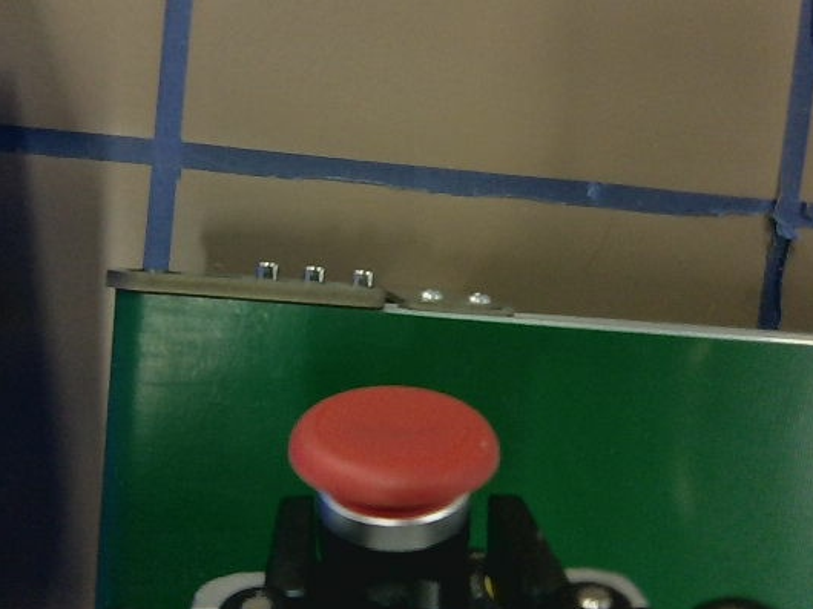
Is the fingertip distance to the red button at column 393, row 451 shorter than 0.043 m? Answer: Yes.
